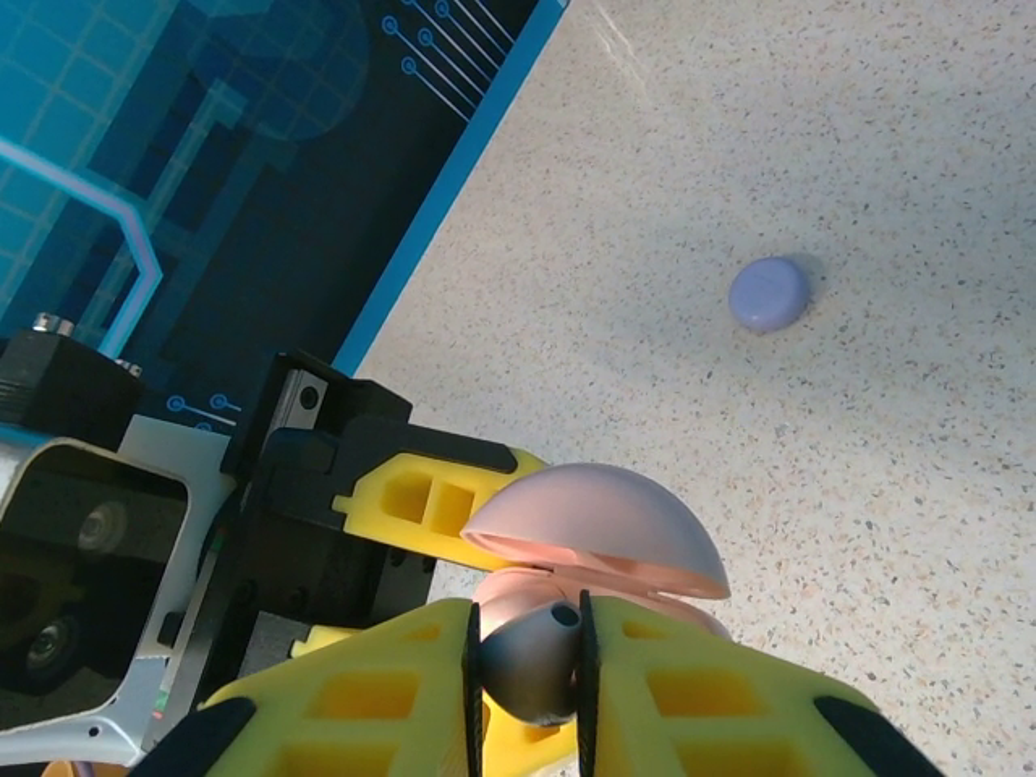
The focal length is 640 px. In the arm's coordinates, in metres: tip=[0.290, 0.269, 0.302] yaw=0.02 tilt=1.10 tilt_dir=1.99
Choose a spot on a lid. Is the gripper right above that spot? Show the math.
Lid: at (594, 522)
Going straight down, the gripper lands at: (529, 630)
Offset right in the image ≈ 0.008 m
Offset up in the image ≈ 0.016 m
Image right, in the arm's axes = (cos(yaw), sin(yaw)) = (cos(0.02), sin(0.02)) = (1.000, 0.020)
Image up, in the arm's axes = (-sin(yaw), cos(yaw)) = (-0.020, 1.000)
Move = offset right × image right + offset up × image up = 0.008 × (1.000, 0.020) + 0.016 × (-0.020, 1.000) = (0.008, 0.016) m
Target = tip + move = (0.290, 0.269) + (0.008, 0.016) = (0.298, 0.285) m
Distance to move = √(0.008² + 0.016²) = 0.018 m
Lined up (within 0.02 m)? 0.018 < 0.02, so yes
